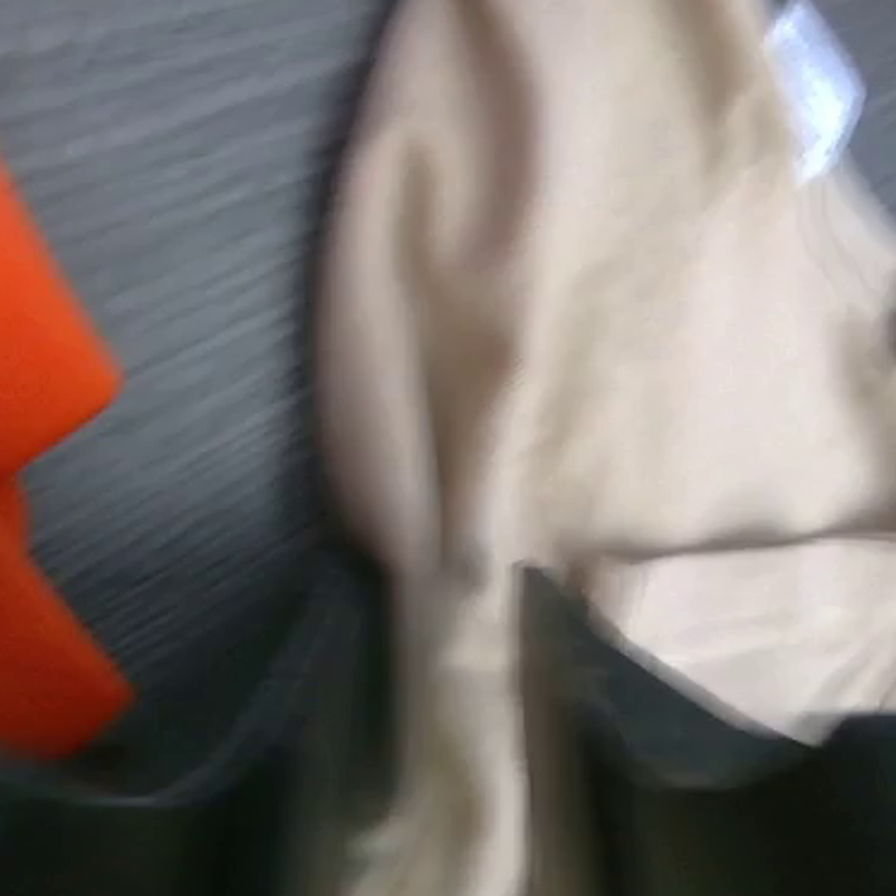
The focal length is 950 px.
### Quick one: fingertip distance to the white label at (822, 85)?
The gap is 6.8in.

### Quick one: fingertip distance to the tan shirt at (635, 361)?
The gap is 2.5in.

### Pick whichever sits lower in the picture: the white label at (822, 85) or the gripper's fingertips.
In the picture, the gripper's fingertips appear lower than the white label at (822, 85).

